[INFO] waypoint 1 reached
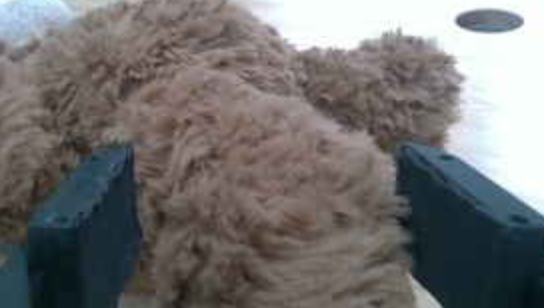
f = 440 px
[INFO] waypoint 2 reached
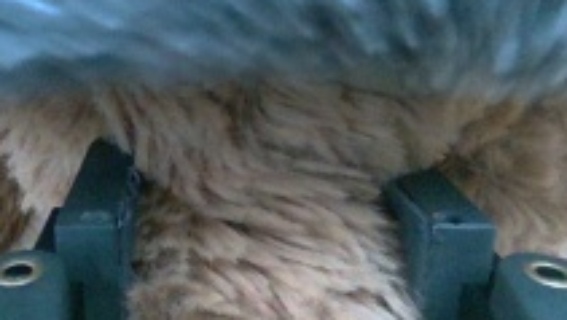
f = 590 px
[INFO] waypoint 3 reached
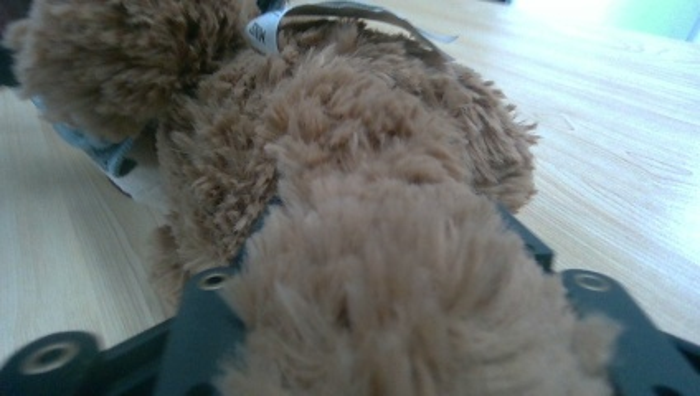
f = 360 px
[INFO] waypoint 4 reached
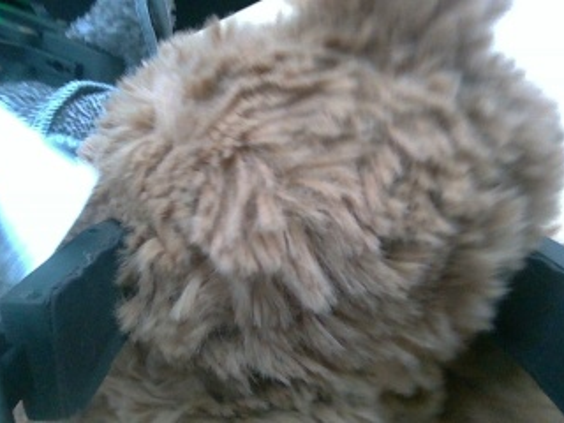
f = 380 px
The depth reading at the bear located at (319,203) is 7.4 cm.
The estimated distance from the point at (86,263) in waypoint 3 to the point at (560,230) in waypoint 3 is 28.1 cm.
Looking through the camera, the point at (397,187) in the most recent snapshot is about 7.3 cm away.
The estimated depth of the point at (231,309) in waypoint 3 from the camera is 6.9 cm.
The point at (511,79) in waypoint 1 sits 30.9 cm from the camera.
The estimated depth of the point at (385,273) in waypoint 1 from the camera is 8.4 cm.
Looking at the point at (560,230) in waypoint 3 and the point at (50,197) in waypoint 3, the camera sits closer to the point at (560,230) in waypoint 3.
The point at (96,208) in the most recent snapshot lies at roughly 9.0 cm from the camera.
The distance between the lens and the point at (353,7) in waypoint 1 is 44.0 cm.
